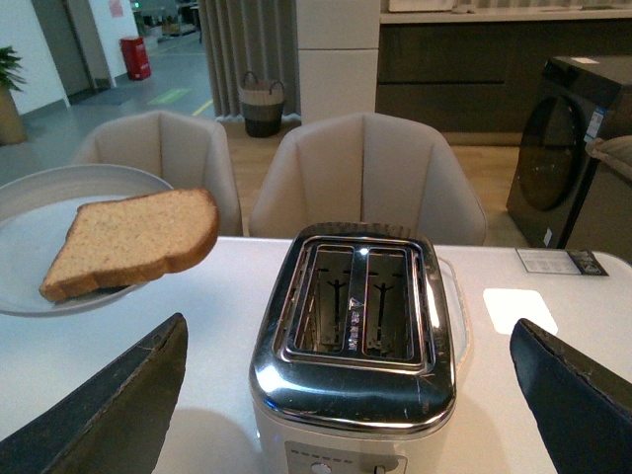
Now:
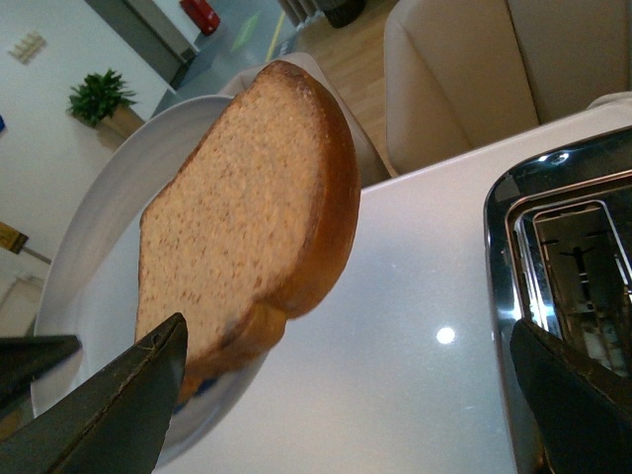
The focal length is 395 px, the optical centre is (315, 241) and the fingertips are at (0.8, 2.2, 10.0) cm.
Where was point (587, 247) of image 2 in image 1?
[342, 281]
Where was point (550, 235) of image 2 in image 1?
[324, 264]
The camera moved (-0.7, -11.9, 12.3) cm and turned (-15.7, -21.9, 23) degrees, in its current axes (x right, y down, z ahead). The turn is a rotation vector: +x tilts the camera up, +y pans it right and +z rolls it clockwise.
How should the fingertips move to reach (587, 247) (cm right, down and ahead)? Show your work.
Match in image 1: (342, 281)
Lens distortion: small
With the camera's turn undone = (342, 281) rotated by (15.7, 21.9, -23) degrees = (497, 123)
Parallax in y = 123 - 247 = -124 px
Pixels from centre = 123 - 241 = -118 px
Depth = (focal length * move down - pixels from centre * move ahead) / parallax = (395 * (-11.9) - (-118) * 12.3) / (-124) = (-4700.5 - (-1451.4)) / (-124) = -3249.1 / (-124) = 26.2 cm
Right of the camera: about 18.2 cm
Down from the camera: about 0.4 cm
From the fingertips = (right, down, depth) - fingertips = (18.2, 0.4, 26.2) - (0.8, 2.2, 10.0) = (17.4, -1.8, 16.2) cm
Between the fingers? no
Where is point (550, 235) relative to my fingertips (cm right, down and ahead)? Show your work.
Match in image 1: (324, 264)
Lens distortion: small
With the camera's turn undone = (324, 264) rotated by (15.7, 21.9, -23) degrees = (469, 114)
Parallax in y = 114 - 235 = -121 px
Pixels from centre = 114 - 241 = -127 px
Depth = (focal length * move down - pixels from centre * move ahead) / parallax = (395 * (-11.9) - (-127) * 12.3) / (-121) = (-4700.5 - (-1562.1)) / (-121) = -3138.4 / (-121) = 25.9 cm
Right of the camera = (x - centre x) * depth / focal length = (550 - 315) * 25.9 / 395 = 15.4 cm
Down from the camera = (y - centre y) * depth / focal length = (235 - 241) * 25.9 / 395 = -0.4 cm
From the fingertips = (right, down, depth) - fingertips = (15.4, -0.4, 25.9) - (0.8, 2.2, 10.0) = (14.6, -2.6, 15.9) cm
Between the fingers? no
